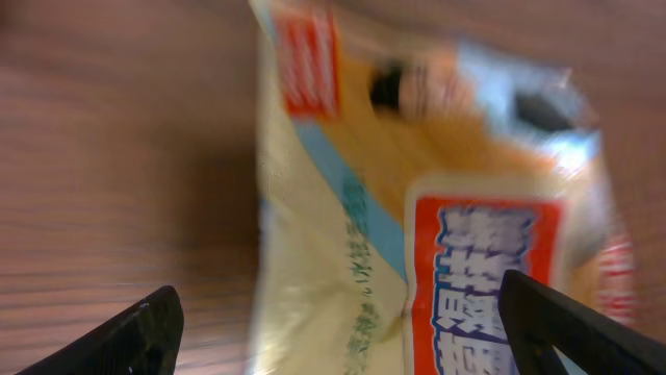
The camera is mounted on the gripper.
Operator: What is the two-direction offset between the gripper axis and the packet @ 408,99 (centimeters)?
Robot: Right 3.8cm, up 4.0cm.
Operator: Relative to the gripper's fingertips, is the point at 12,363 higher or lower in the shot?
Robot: Lower.
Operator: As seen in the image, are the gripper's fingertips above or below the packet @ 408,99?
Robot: Below.
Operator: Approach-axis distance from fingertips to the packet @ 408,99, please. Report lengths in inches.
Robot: 3.9in.
